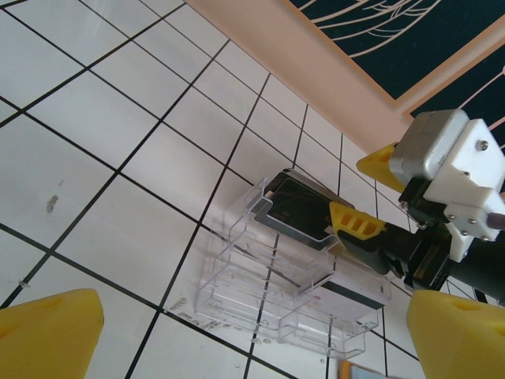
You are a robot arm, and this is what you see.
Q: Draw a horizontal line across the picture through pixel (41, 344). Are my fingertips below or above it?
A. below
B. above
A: B
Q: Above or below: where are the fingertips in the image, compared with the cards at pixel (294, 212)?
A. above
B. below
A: B
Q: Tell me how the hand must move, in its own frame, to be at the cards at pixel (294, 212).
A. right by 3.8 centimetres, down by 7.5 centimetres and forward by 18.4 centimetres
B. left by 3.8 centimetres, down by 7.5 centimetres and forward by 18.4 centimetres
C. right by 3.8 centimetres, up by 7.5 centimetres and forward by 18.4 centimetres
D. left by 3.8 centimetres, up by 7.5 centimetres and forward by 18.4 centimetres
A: A
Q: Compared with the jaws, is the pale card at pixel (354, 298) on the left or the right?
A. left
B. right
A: B
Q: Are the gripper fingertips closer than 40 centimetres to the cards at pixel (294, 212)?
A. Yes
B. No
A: A
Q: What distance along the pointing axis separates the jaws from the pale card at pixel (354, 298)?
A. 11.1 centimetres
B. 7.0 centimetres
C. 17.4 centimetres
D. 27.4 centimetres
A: C
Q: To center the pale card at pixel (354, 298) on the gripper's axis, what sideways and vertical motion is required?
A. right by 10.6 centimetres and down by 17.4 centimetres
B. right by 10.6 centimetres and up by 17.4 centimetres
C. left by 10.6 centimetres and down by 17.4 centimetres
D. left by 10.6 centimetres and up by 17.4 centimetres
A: A
